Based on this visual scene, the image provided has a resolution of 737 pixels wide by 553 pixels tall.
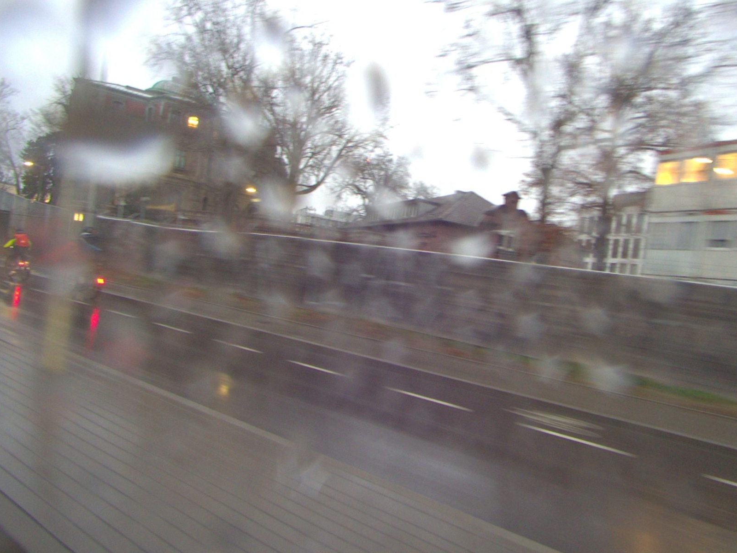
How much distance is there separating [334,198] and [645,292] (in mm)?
62716

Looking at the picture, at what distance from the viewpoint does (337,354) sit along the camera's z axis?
9102 mm

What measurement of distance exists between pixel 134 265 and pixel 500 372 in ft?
54.6

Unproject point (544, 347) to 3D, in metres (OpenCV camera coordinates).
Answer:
(3.99, 1.55, 10.02)

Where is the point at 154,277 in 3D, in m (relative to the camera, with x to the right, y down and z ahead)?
(-8.42, 0.04, 18.60)

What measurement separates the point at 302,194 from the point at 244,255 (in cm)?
4251

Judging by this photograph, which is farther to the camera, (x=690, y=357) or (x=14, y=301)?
(x=14, y=301)

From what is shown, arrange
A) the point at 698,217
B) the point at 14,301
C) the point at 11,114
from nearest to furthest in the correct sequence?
the point at 14,301, the point at 698,217, the point at 11,114

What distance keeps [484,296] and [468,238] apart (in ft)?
97.3

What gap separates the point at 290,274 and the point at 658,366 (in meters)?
10.2

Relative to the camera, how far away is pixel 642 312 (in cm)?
899

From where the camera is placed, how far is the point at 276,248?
14.8 meters

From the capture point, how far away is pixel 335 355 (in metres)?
9.10

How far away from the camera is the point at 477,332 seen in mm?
10922

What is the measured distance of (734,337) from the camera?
26.6 ft

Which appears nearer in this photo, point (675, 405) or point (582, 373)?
point (675, 405)

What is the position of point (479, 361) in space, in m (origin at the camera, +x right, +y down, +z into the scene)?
(2.32, 1.71, 9.31)

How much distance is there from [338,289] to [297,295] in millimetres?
1580

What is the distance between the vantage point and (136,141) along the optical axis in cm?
6394

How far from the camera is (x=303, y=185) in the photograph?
5713 centimetres

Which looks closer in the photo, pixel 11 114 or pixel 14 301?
pixel 14 301

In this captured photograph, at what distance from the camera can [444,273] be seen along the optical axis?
11.5 meters

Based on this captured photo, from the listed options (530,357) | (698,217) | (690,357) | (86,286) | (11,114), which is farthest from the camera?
(11,114)
